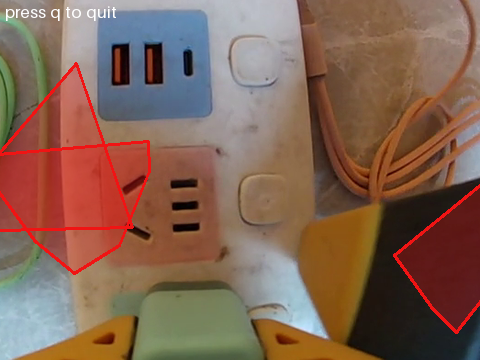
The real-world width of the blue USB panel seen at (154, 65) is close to 1.3 inches.
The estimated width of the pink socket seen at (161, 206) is 1.3 inches.
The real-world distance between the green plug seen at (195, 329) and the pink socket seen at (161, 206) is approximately 1.6 inches.
